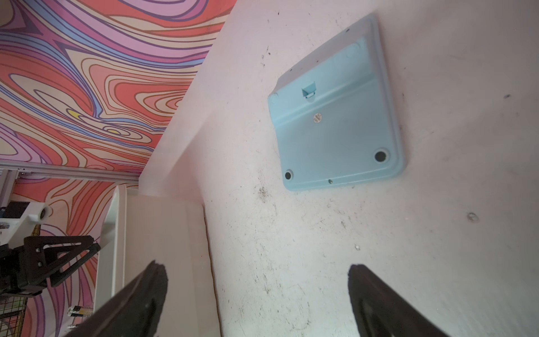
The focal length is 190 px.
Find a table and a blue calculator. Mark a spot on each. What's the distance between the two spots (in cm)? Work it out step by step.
Table: pixel (437, 204), depth ≈ 13.7 cm
Blue calculator: pixel (338, 131), depth ≈ 17.7 cm
Difference in the image plane ≈ 7.9 cm
Depth difference = 17.7 - 13.7 = 4.0 cm
Total distance = √(difference in the image plane² + depth difference²) = √(7.9² + 4.0²) = 8.9 cm
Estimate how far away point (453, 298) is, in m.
0.13
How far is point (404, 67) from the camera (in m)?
0.16
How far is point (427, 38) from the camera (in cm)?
15.2
